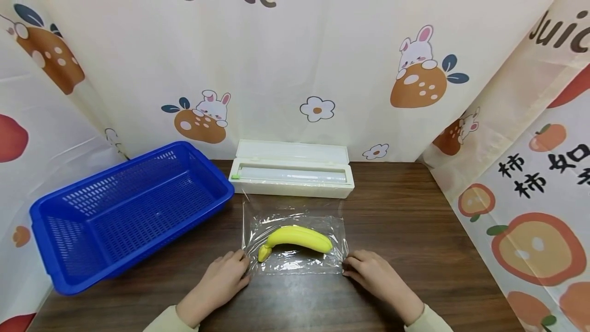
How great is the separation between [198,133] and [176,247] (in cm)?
32.4

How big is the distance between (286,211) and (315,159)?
0.188 m

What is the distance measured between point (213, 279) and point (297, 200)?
28.9cm

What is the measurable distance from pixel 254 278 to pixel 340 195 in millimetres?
315

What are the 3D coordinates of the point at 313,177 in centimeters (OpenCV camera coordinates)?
(5.4, 3.6, 60.3)

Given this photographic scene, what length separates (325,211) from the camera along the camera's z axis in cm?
60.3

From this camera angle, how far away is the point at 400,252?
54.9cm

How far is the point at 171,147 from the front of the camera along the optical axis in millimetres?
590

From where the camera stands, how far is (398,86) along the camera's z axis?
1.724 feet

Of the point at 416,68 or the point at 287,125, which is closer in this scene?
the point at 416,68

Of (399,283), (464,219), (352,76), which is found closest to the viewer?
(399,283)

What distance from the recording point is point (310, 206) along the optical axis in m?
0.605

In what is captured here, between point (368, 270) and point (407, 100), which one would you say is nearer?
point (368, 270)

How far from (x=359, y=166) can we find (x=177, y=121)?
0.586m

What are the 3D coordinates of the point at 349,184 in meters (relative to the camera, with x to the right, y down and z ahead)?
(0.153, 0.055, 0.597)

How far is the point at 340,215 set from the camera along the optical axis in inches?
23.72

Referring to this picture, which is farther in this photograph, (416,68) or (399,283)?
(416,68)

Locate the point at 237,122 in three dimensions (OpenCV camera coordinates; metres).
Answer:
(-0.158, -0.132, 0.587)

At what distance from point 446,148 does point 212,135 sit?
72.6 cm

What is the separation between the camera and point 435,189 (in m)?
0.707

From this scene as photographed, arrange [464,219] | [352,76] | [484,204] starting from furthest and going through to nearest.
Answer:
1. [464,219]
2. [484,204]
3. [352,76]

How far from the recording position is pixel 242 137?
64.9cm

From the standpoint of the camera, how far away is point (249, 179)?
1.888 feet
